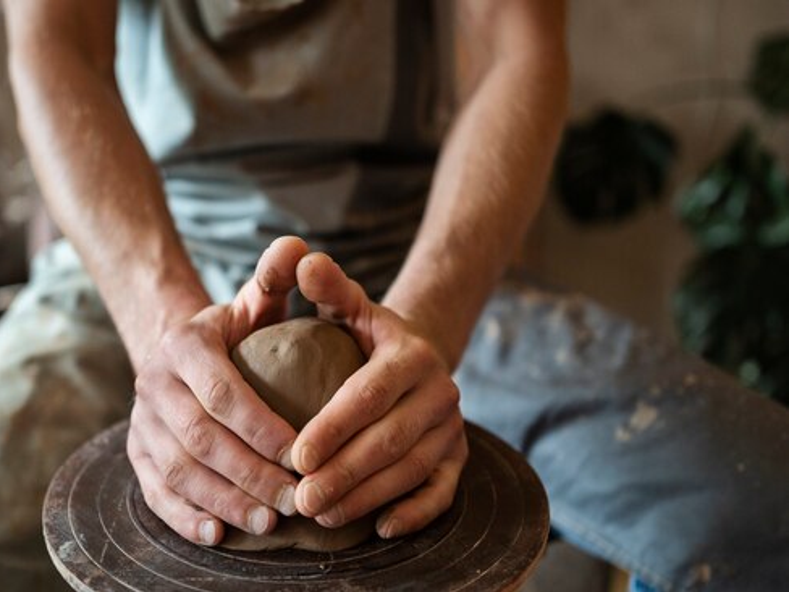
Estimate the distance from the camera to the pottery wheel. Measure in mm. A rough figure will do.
Somewhere near 980 mm.

